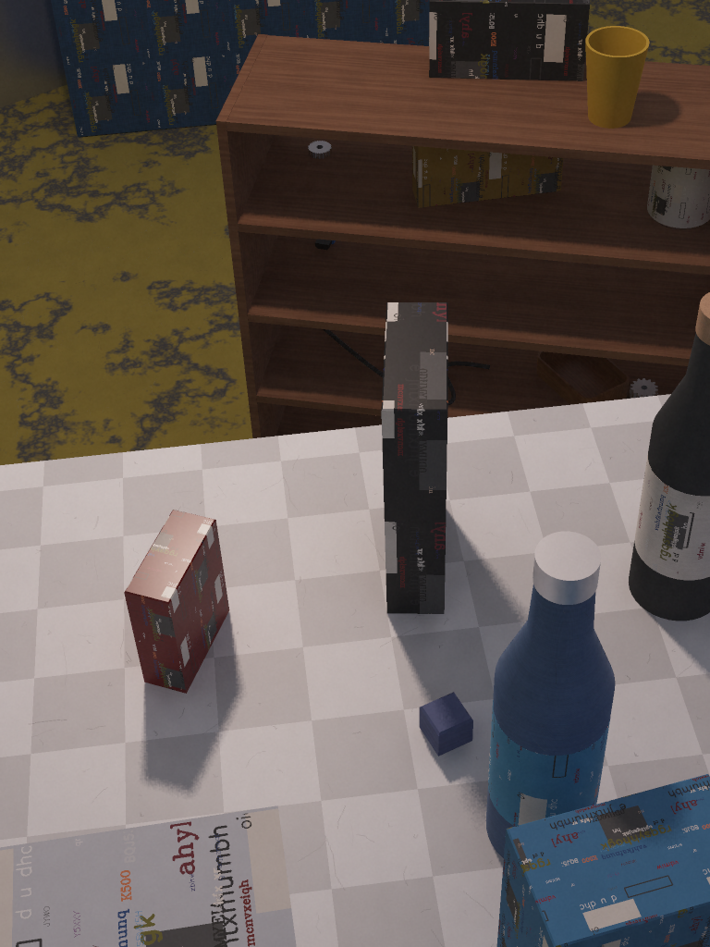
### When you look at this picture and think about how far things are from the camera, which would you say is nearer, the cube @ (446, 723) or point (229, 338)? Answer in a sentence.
The cube @ (446, 723) is nearer the lens.

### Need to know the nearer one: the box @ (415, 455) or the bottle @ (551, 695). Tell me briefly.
The bottle.

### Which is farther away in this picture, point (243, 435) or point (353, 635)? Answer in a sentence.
Point (243, 435) is further away.

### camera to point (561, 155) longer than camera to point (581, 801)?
Yes

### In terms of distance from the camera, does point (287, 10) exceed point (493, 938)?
Yes

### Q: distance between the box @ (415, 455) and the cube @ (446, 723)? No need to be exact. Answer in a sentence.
It's about 0.16 m.

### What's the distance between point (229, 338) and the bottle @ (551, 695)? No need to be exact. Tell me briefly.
Around 1.74 m, point to point.

